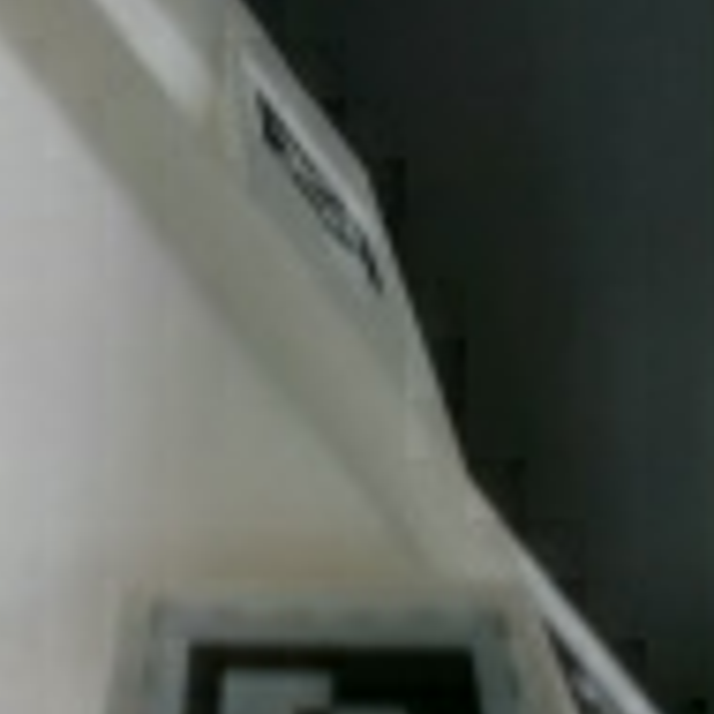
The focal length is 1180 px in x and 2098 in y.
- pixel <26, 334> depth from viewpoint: 0.105 m
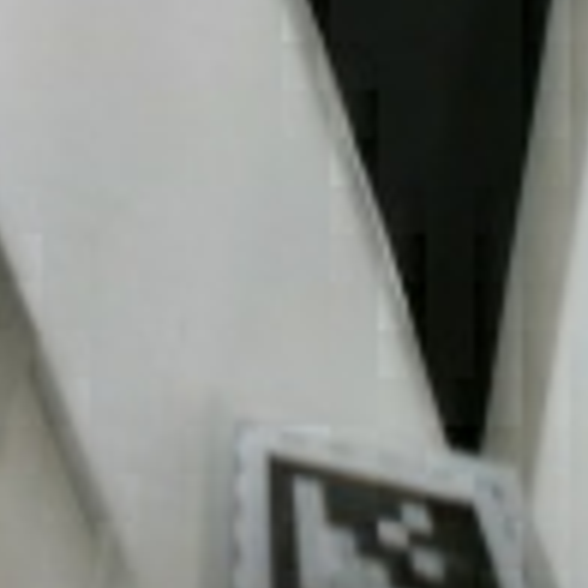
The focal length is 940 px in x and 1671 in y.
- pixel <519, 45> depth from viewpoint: 0.189 m
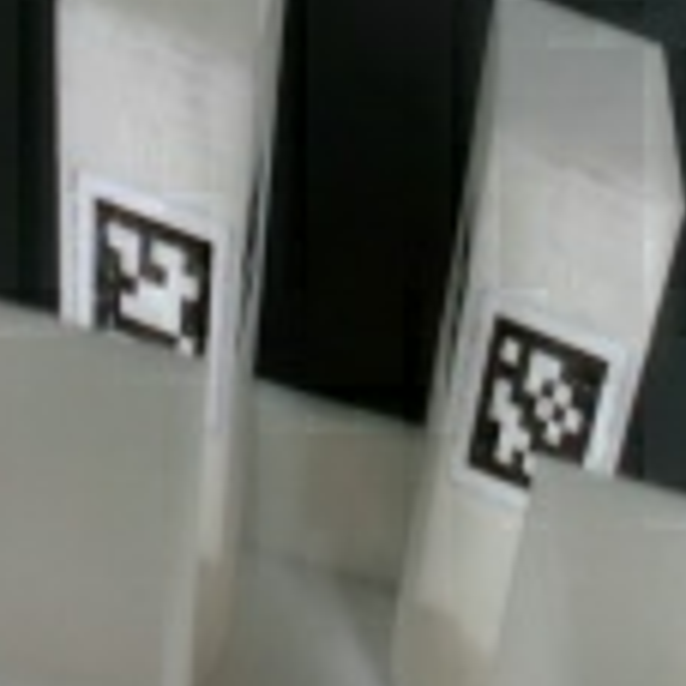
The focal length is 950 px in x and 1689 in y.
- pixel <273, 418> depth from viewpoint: 0.202 m
